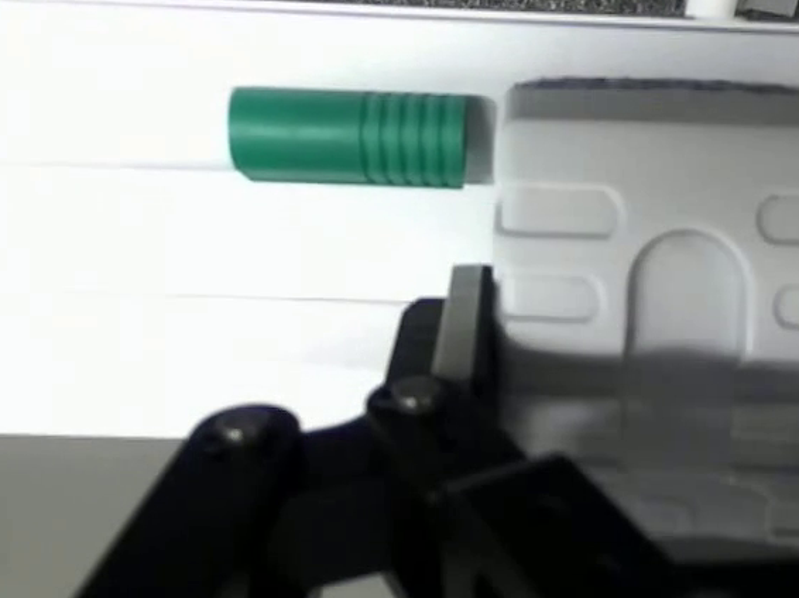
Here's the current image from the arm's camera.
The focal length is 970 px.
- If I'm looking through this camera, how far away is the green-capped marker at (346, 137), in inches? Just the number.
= 6.9
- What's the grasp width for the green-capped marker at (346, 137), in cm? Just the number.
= 1.7
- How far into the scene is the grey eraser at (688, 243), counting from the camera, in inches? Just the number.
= 6.1
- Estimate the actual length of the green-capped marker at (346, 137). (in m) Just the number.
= 0.042
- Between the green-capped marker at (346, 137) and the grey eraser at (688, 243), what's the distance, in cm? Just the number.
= 6.5
